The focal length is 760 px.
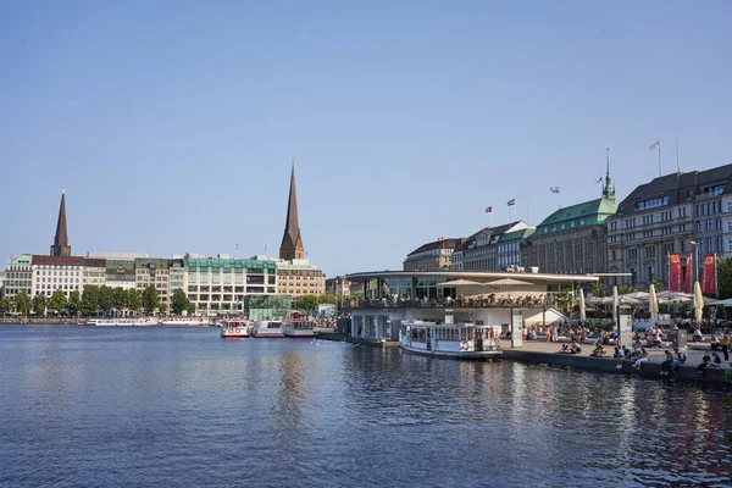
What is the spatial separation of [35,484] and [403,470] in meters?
13.5

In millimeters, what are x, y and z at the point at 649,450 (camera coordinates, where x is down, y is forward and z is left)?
(8550, 31219, -11728)

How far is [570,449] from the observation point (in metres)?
31.8

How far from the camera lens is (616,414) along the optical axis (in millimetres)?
39250

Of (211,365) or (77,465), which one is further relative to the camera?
(211,365)

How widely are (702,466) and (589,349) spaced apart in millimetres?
40999

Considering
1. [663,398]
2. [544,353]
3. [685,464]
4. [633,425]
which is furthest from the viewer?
[544,353]

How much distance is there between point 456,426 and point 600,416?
7.73m

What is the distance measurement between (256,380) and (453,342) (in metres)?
22.1

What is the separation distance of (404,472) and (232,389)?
88.8 ft

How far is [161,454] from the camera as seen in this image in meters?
32.0

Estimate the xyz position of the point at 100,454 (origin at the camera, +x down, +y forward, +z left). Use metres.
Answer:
(8.92, 32.00, 11.25)

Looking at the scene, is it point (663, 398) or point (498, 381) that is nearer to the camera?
point (663, 398)

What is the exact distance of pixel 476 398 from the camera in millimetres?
46094

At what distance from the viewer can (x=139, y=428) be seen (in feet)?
123

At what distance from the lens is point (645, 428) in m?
35.4

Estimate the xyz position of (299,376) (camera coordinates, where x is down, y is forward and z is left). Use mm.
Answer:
(10875, 62031, 5463)

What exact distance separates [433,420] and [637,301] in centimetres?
4629

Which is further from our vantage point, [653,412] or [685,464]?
[653,412]

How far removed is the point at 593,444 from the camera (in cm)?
3259

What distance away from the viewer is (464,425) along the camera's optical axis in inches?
1473

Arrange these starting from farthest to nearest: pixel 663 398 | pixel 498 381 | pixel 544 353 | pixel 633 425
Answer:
1. pixel 544 353
2. pixel 498 381
3. pixel 663 398
4. pixel 633 425

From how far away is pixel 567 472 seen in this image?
28.2 metres
